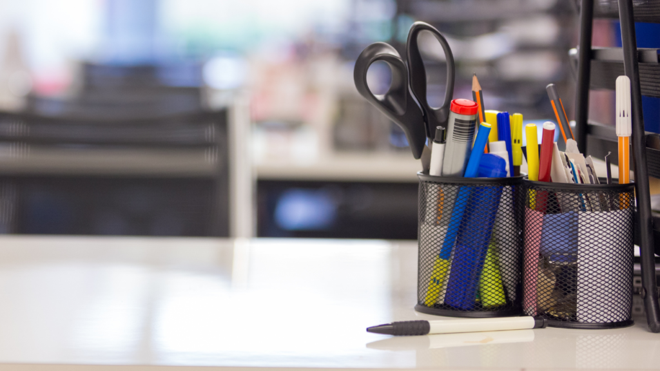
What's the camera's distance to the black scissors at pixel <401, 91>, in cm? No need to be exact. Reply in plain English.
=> The z-distance from the camera to the black scissors at pixel <401, 91> is 79 cm.
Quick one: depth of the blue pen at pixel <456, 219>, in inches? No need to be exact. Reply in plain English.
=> In camera coordinates, the blue pen at pixel <456, 219> has a depth of 30 in.
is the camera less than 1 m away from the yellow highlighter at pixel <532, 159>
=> yes
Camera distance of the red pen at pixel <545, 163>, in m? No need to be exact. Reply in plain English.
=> Along the camera's viewing axis, the red pen at pixel <545, 163> is 0.76 m out.
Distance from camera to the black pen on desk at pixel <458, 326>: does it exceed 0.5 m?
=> yes
